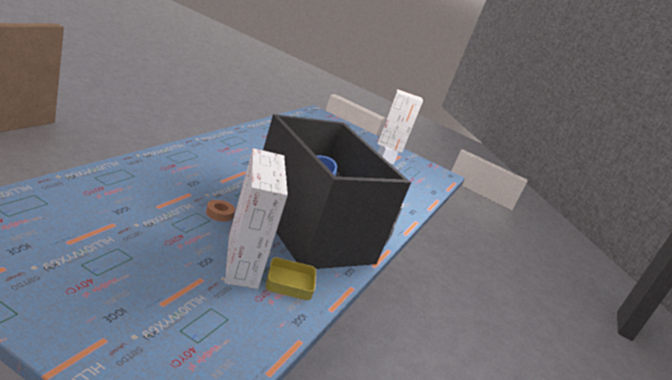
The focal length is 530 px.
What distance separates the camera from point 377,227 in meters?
1.164

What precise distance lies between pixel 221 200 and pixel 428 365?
135.0 centimetres

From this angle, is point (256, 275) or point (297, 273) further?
point (297, 273)

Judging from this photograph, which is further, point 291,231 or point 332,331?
point 332,331

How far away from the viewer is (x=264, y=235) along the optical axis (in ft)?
3.165

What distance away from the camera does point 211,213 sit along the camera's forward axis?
1180 mm

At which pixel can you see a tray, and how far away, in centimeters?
[291, 279], 107.5 centimeters

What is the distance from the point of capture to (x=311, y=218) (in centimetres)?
109.2

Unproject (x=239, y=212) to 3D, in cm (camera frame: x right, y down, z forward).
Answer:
(-18.6, 4.4, 103.5)

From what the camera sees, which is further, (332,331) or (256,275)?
(332,331)

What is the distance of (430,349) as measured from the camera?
2283mm

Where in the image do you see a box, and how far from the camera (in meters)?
(399,120), 1.688 meters

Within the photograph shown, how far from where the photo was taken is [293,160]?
1.158 meters

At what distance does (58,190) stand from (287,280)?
50.1 cm

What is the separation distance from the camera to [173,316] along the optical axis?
0.891 metres

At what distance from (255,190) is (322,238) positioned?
0.757 ft

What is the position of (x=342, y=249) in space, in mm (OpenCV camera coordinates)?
(14, 128, 1146)

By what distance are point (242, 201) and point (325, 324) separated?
28.1 centimetres

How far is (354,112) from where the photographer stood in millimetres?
2922
